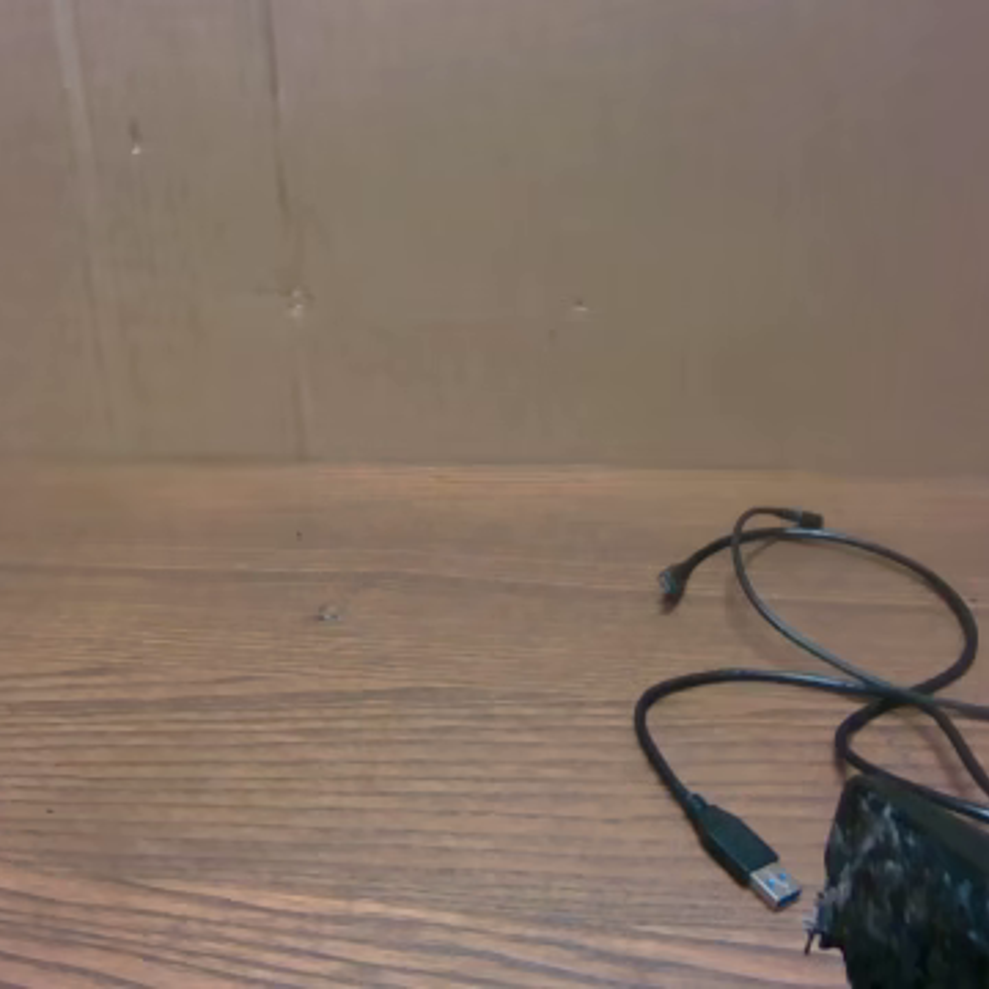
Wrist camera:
Query: Give me the in-plane correction for aiming the gripper at the small connector at pixel (732, 842). Give it in millimetres. Leave out the unit. Use signs: + is left and up.
Result: -117, -173
Query: how far in front of the tool tip is the small connector at pixel (732, 842), along the approach
Give it in millimetres. Leave out the unit.
Result: 164
